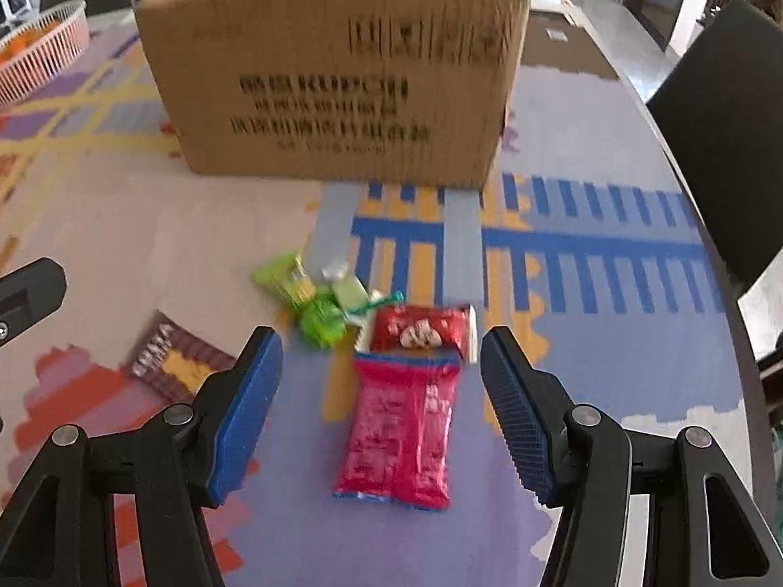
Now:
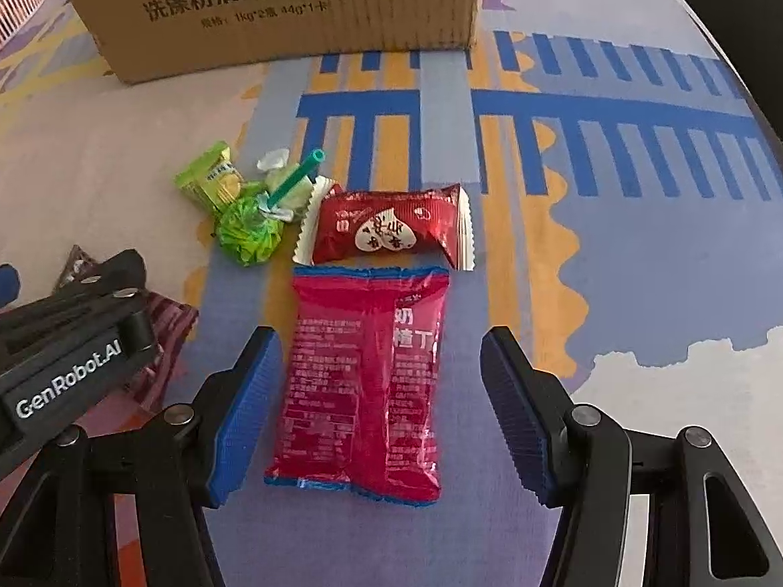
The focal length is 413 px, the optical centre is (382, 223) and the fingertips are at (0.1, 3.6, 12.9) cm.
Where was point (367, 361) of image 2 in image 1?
[407, 418]
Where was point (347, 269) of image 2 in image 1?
[393, 357]
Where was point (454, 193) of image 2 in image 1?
[466, 310]
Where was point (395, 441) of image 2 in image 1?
[423, 469]
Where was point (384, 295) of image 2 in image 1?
[418, 376]
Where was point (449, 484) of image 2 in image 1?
[456, 498]
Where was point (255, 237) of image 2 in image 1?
[331, 330]
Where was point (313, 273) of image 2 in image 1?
[371, 359]
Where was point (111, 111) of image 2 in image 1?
[181, 194]
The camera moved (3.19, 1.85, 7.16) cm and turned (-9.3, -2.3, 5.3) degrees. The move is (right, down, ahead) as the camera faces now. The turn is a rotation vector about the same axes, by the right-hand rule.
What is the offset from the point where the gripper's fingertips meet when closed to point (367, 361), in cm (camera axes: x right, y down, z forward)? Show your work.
In image 1: (407, 418)
Lens distortion: too large to triangulate
Depth ≈ 12.1 cm
Right of the camera ≈ -0.5 cm
Down from the camera ≈ 4.2 cm
From the fingertips = (right, down, depth) - fingertips = (-0.5, 4.2, 12.1) - (0.1, 3.6, 12.9) = (-0.6, 0.6, -0.8) cm
Between the fingers? yes
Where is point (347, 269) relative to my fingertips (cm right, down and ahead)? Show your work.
In image 1: (393, 357)
Lens distortion: small
With the camera's turn undone = (393, 357) rotated by (9.3, 2.3, -5.3) degrees = (418, 284)
Parallax in x = 418 - 347 = 71 px
Pixels from centre = 418 - 382 = 36 px
Depth = (focal length · move right - pixels from centre · move ahead) / parallax = (413 · 3.19 - 36 · 7.16) / 71 = (1317.47 - 257.76) / 71 = 1059.71 / 71 = 14.9 cm
Right of the camera = (x - centre x) · depth / focal length = (347 - 382) · 14.9 / 413 = -1.3 cm
Down from the camera = (y - centre y) · depth / focal length = (269 - 223) · 14.9 / 413 = 1.7 cm
From the fingertips = (right, down, depth) - fingertips = (-1.3, 1.7, 14.9) - (0.1, 3.6, 12.9) = (-1.4, -1.9, 2.0) cm
Between the fingers? no
